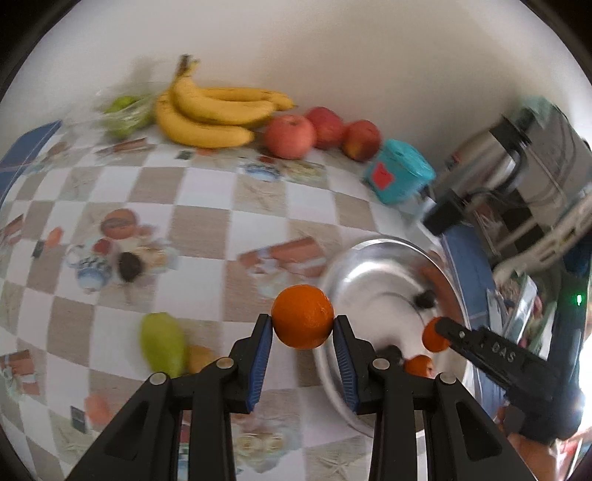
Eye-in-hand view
Has the spot at (339, 221) got more than 19cm of space between it and the camera?
=> yes
What distance is there between the spot at (237, 235) and the spot at (184, 315)?
=> 9.8cm
What margin of depth does the spot at (237, 235) have over the spot at (184, 315)?
=> 5.2cm
Give the 3D distance separating the spot at (239, 71) and the spot at (203, 215).
=> 28.3cm
The spot at (255, 105) — depth?
=> 25.9cm
Is the spot at (239, 71) nearer to the camera than the spot at (203, 215), or the other way round?
=> the spot at (203, 215)
Tell me the distance from the viewpoint to the spot at (343, 188).
=> 32.2cm
